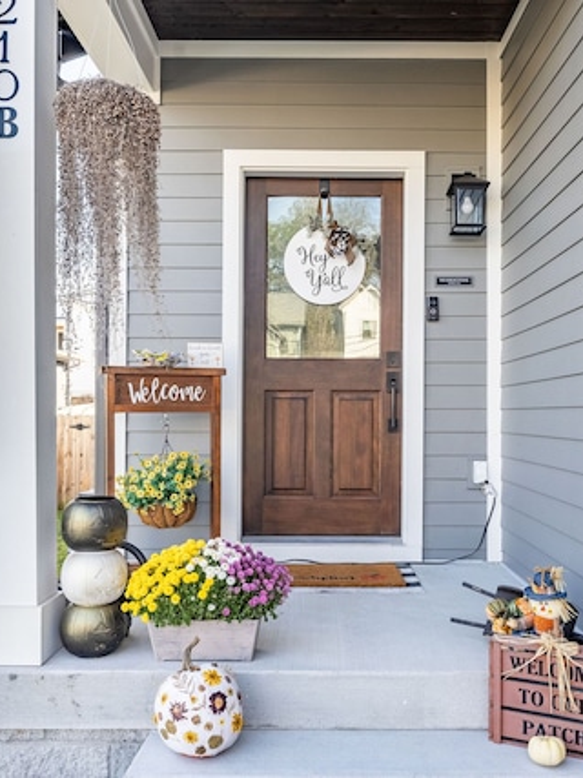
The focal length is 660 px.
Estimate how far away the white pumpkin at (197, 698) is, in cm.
169.6
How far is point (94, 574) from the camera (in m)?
2.02
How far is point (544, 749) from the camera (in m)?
1.68
